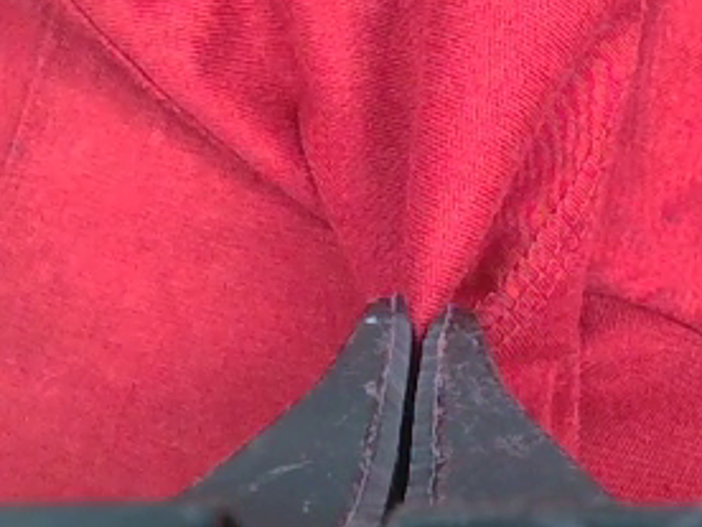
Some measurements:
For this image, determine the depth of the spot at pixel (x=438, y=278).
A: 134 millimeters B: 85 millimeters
A
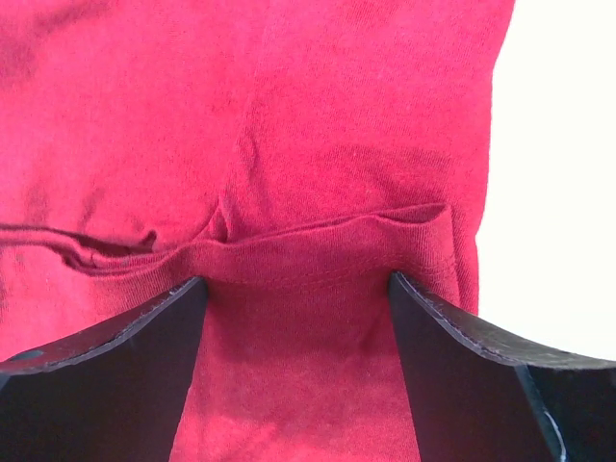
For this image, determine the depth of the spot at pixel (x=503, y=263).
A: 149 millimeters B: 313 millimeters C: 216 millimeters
A
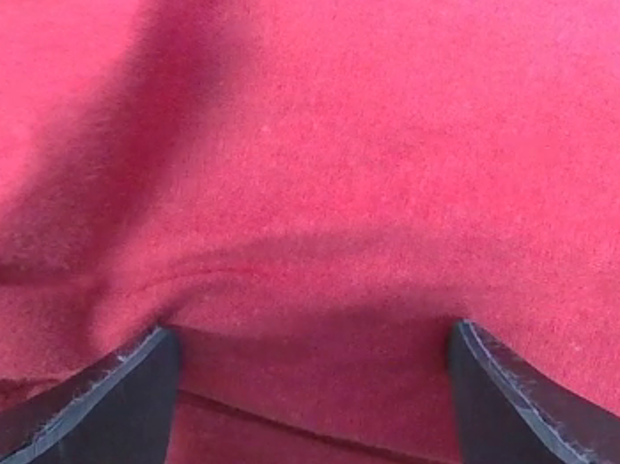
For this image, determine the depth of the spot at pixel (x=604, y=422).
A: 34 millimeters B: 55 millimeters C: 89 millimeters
C
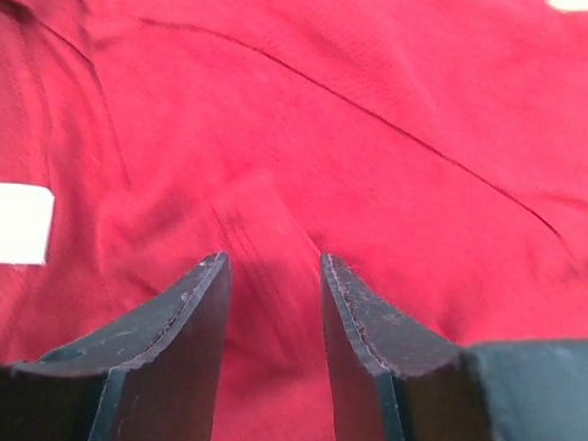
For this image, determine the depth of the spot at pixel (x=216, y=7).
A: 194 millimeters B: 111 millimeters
A
